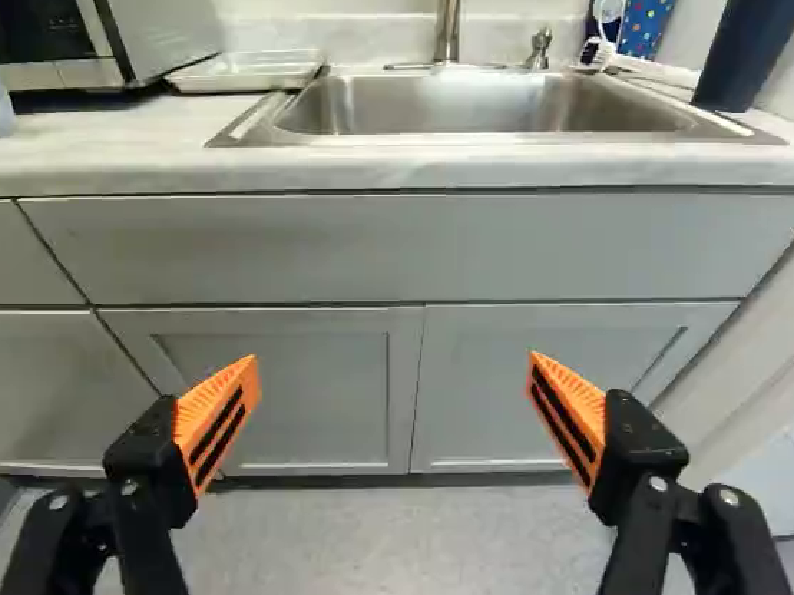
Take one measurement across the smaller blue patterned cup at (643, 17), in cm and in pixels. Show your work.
Actual size ≈ 8.1 cm
Edge pixels: (624, 13), (667, 23)
Size in the image = sqrt((667 - 624)^2 + (23 - 13)^2) = 44 px
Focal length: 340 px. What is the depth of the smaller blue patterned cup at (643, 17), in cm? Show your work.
Distance from the camera = focal length * actual size / size in the image = 340 * 8.1 / 44 = 62.6 cm
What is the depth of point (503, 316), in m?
0.481
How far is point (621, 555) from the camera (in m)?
0.085
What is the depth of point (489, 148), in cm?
35.2
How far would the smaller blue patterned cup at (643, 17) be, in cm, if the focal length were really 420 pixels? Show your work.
Distance from the camera = focal length * actual size / size in the image = 420 * 8.1 / 44 = 77.3 cm
